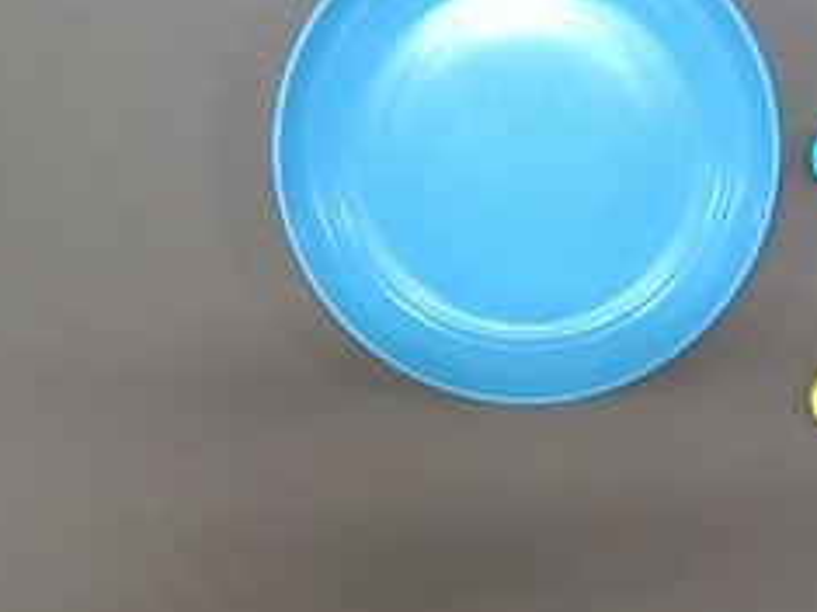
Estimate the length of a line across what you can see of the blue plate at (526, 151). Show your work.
Real span ≈ 20.2 cm
Edges: (269, 151), (780, 151)
Apparent span = 780 - 269 = 511 px
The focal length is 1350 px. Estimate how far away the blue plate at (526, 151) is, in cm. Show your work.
Depth = focal length · real span / apparent span = 1350 · 20.2 / 511 = 53.4 cm
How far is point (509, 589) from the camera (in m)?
0.595
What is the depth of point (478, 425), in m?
0.579
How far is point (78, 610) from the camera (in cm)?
60.4
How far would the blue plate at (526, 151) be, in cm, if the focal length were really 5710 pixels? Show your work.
Depth = focal length · real span / apparent span = 5710 · 20.2 / 511 = 225.7 cm
